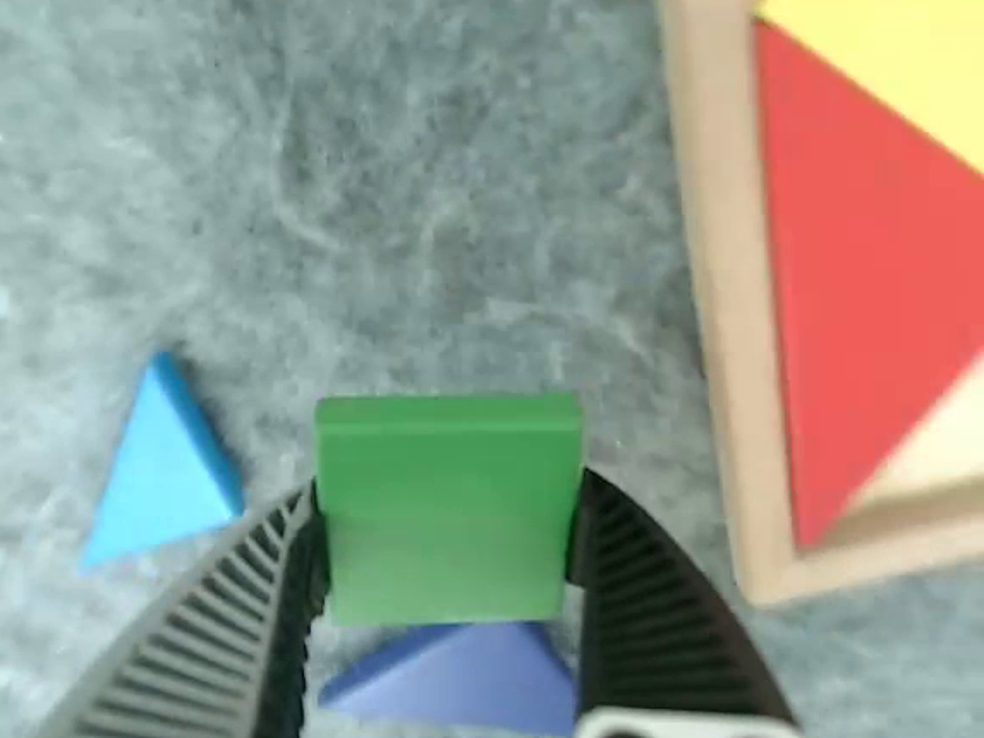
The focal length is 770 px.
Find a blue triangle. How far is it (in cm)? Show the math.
Location: (172, 488)
Edge pixels: (117, 456), (242, 498)
Size in the image = √((242 − 117)² + (498 − 456)²) = 132 px
Actual size ≈ 2.3 cm
Depth = focal length × actual size ÷ size in the image = 770 × 2.3 ÷ 132 = 13.4 cm
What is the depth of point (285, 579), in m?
0.10
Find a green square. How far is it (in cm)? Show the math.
Location: (447, 493)
Edge pixels: (324, 511), (573, 508)
Size in the image = √((573 − 324)² + (511 − 508)²) = 249 px
Actual size ≈ 3.7 cm
Depth = focal length × actual size ÷ size in the image = 770 × 3.7 ÷ 249 = 11.4 cm
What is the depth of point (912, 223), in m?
0.12
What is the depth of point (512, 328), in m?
0.14
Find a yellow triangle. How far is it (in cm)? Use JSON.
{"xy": [909, 47], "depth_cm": 11.3}
